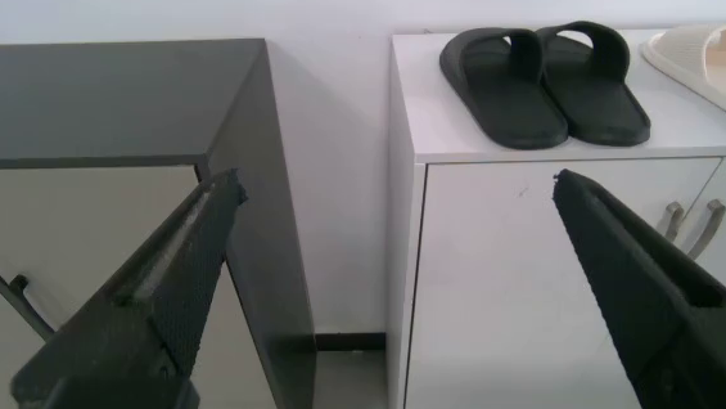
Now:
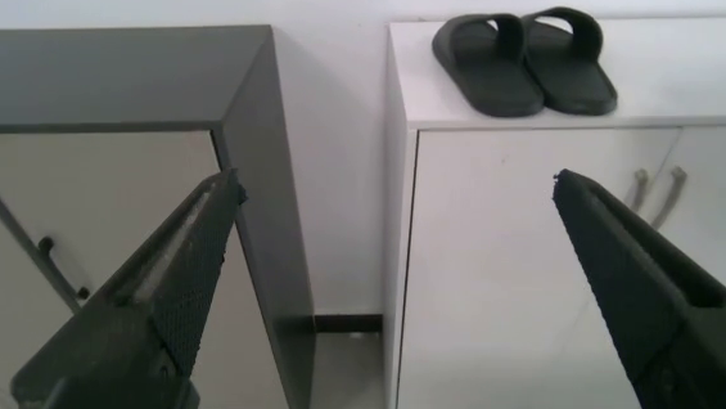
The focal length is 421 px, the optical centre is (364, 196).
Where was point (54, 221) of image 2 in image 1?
[28, 259]
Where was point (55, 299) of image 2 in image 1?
[30, 334]
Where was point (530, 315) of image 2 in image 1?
[544, 349]
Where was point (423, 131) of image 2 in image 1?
[432, 165]
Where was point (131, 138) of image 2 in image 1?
[106, 173]
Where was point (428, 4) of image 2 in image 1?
[435, 14]
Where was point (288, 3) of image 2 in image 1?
[284, 14]
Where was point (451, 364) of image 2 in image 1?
[459, 396]
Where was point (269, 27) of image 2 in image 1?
[262, 41]
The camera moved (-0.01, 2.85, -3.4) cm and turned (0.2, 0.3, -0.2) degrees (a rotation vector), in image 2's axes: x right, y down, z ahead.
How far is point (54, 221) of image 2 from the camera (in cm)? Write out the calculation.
Match in image 1: (28, 259)
Lens distortion: small
With the camera's turn undone = (28, 259) rotated by (-0.2, -0.3, 0.2) degrees = (24, 260)
Parallax in y = 260 − 221 = 39 px
Pixels from centre = 260 − 196 = 64 px
Depth = (focal length × move down − pixels from centre × move ahead) / parallax = (421 × 2.85 − 64 × (-3.4)) / 39 = (1199.85 − (-217.6)) / 39 = 1417.45 / 39 = 36.3 cm
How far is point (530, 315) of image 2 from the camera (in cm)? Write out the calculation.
Match in image 1: (544, 349)
Lens distortion: small
With the camera's turn undone = (544, 349) rotated by (-0.2, -0.3, 0.2) degrees = (541, 351)
Parallax in y = 351 − 315 = 36 px
Pixels from centre = 351 − 196 = 155 px
Depth = (focal length × move down − pixels from centre × move ahead) / parallax = (421 × 2.85 − 155 × (-3.4)) / 36 = (1199.85 − (-527)) / 36 = 1726.85 / 36 = 48.0 cm
